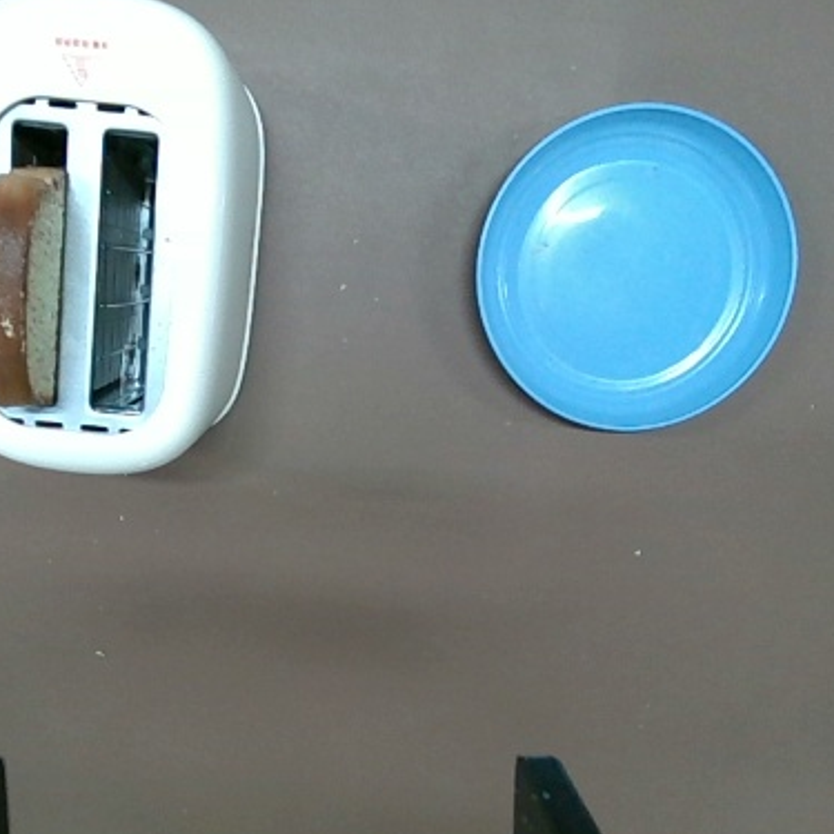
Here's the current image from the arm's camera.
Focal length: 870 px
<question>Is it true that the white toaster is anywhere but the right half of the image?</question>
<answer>yes</answer>
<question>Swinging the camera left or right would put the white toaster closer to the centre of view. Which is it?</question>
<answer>left</answer>
